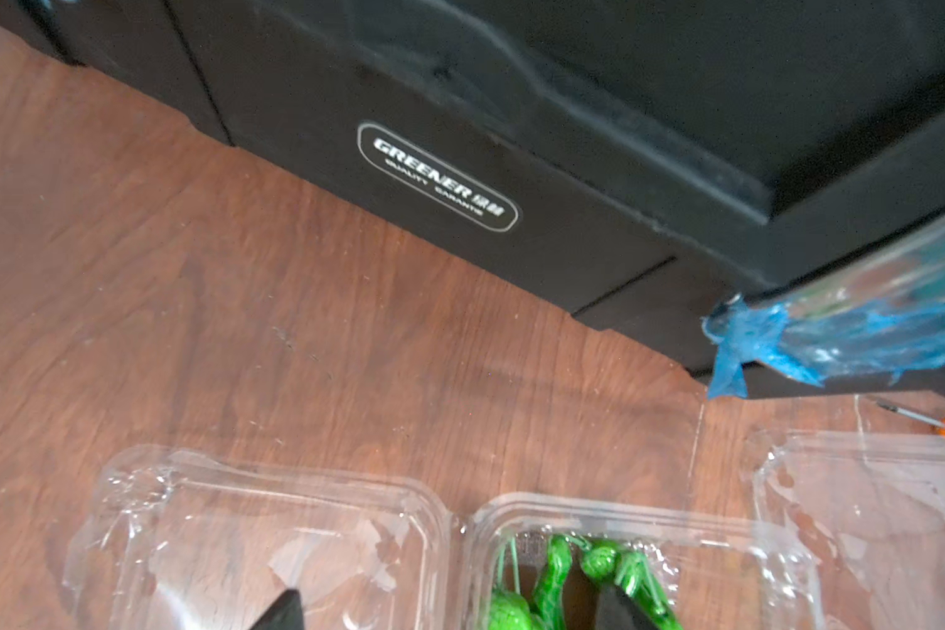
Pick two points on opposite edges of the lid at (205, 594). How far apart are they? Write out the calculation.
True span ≈ 14.0 cm
Endpoints: (65, 581), (442, 618)
Apparent span = √((442 - 65)² + (618 - 581)²) = 379 px
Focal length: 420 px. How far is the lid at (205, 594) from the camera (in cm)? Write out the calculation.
Distance from the camera = focal length × true span / apparent span = 420 × 14.0 / 379 = 15.5 cm
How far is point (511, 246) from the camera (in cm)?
16.2
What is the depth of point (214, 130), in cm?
17.6
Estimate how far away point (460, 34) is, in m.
0.087
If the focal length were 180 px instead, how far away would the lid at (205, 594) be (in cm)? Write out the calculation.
Distance from the camera = focal length × true span / apparent span = 180 × 14.0 / 379 = 6.6 cm
